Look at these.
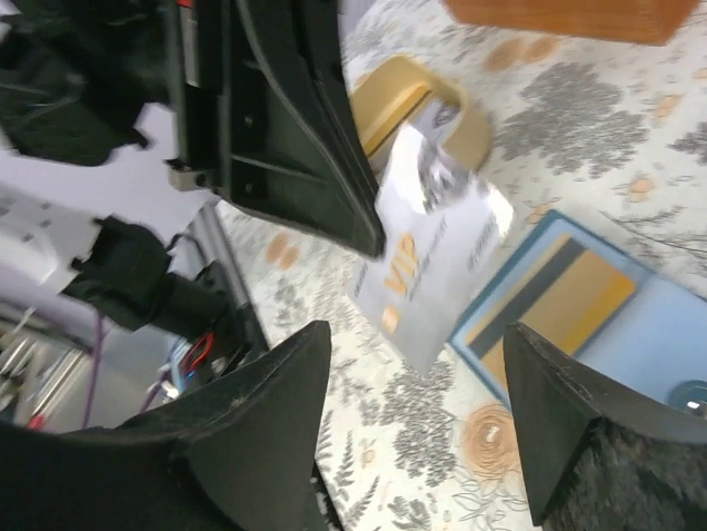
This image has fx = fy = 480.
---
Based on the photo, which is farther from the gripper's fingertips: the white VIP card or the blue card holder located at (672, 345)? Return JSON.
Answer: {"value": "blue card holder"}
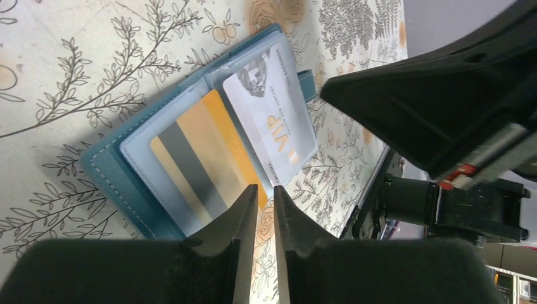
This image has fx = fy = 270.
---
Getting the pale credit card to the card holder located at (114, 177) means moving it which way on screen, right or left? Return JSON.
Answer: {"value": "left"}
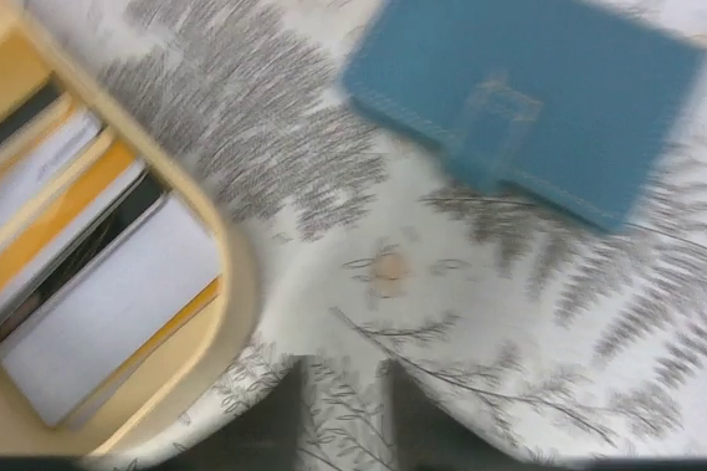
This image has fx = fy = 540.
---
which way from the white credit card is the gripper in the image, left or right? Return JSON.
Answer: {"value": "right"}
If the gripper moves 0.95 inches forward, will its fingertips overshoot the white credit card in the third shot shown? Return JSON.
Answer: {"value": false}
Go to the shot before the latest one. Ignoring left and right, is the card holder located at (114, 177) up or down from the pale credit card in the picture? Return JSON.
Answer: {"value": "down"}
